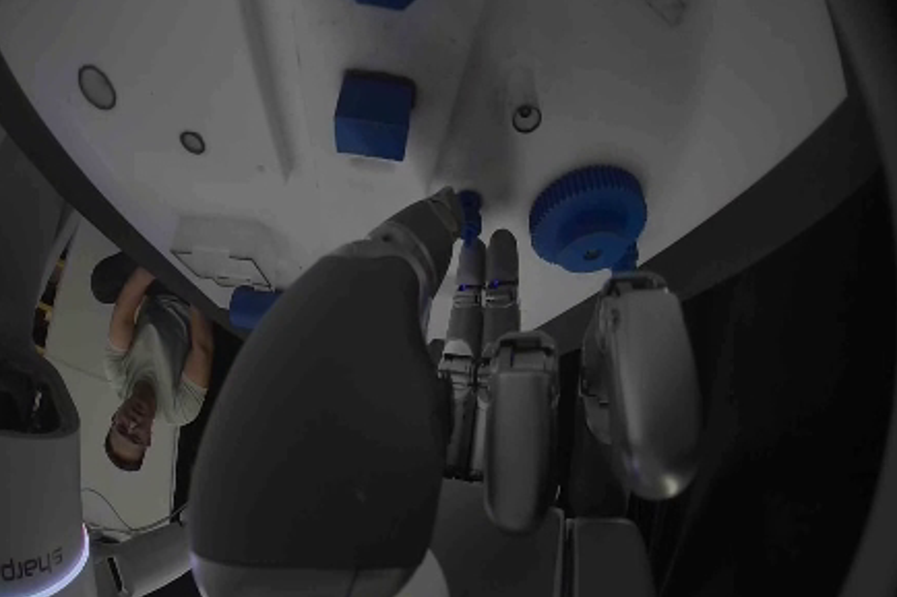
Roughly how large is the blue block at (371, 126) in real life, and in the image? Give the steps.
Real span: about 2.2 cm
Edges: (367, 156), (379, 75)
Apparent span = sqrt((379 - 367)^2 + (156 - 75)^2) = 82 px
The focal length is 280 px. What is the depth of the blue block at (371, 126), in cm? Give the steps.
Distance from the camera = focal length * real span / apparent span = 280 * 2.2 / 82 = 7.5 cm
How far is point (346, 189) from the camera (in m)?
0.119
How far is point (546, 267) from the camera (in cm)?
18.4
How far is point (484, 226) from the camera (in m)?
0.151
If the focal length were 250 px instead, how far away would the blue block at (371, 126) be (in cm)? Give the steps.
Distance from the camera = focal length * real span / apparent span = 250 * 2.2 / 82 = 6.7 cm
